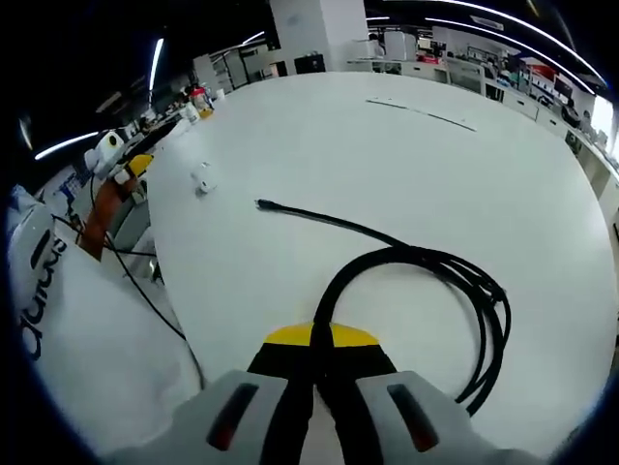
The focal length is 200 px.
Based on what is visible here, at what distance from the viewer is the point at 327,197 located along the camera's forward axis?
0.231 metres

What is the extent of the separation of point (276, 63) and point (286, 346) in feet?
14.132

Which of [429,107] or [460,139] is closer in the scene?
[460,139]

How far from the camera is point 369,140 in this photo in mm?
301

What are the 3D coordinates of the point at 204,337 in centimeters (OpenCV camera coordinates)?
(-10.7, 9.2, 14.9)

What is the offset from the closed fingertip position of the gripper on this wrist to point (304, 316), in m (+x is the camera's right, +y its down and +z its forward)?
(-0.025, 0.007, 0.024)

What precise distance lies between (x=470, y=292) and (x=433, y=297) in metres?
0.035

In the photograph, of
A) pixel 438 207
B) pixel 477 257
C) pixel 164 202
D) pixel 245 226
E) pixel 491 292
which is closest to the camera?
pixel 491 292

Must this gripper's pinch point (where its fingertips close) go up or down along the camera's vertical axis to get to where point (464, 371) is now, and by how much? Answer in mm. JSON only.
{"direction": "down", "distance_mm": 44}

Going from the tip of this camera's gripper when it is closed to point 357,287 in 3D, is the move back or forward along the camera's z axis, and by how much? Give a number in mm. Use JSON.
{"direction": "forward", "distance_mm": 32}

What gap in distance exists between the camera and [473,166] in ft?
0.754

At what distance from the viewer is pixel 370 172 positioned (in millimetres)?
247

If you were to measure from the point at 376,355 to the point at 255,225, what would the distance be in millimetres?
189

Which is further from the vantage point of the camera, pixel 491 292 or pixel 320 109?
pixel 320 109

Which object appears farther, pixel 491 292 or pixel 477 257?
pixel 477 257

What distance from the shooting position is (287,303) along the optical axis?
0.161m

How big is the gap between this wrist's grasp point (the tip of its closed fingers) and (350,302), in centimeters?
2.8

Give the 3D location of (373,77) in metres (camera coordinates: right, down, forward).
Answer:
(0.244, -0.738, 0.716)

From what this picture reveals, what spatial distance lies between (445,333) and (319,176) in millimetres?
225

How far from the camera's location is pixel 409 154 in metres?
0.262

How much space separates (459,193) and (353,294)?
0.178 meters

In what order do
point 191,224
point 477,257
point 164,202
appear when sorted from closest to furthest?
point 477,257 → point 191,224 → point 164,202

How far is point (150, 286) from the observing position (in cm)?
27.8

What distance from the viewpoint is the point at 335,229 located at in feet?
0.656

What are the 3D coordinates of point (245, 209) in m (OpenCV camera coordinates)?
(-0.096, -0.034, 0.245)

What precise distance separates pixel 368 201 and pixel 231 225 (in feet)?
0.534

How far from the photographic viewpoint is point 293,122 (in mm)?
415
